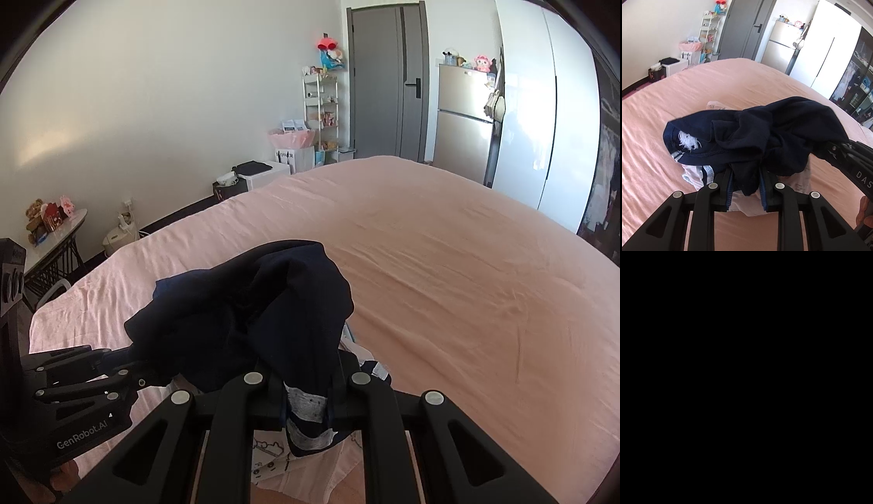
- What distance separates the pink bedsheet at column 465, row 271 from the camera (centimeters)?
- approximately 33.4 centimetres
- Tell me the distance from the viewpoint to the white fridge at column 461, row 120. (in centimeters)
- approximately 114.7 centimetres
- depth from camera for the spot at pixel column 323, row 113
(in centimeters)
- approximately 177.8 centimetres
- Give the depth of the spot at pixel column 237, row 119 relative to the camera. (in centimeters)
- approximately 139.5 centimetres
- How far from the camera would you say the spot at pixel column 405, row 111 is (centimeters)?
- approximately 170.4 centimetres
- How far from the white fridge at column 461, row 120 is the pink bedsheet at column 465, row 271 (centimeters)?
- approximately 151.5 centimetres
